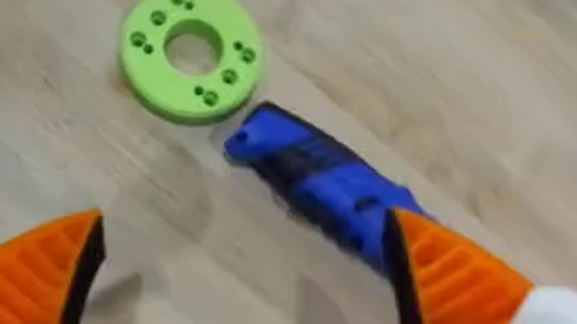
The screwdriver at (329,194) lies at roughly 14.4 inches from the camera.
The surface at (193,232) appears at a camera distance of 14.9 inches.
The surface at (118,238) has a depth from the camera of 14.3 inches.
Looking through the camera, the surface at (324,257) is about 15.7 inches away.
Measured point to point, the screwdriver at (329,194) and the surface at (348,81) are 4.0 inches apart.
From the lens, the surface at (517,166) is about 17.9 inches away.
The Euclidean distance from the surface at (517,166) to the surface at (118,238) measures 11.1 inches.
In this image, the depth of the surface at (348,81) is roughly 17.0 inches.
